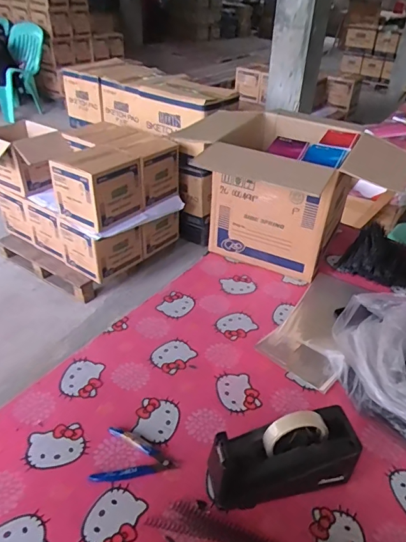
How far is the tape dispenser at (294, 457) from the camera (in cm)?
58.7
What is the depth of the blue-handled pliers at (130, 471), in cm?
61.4
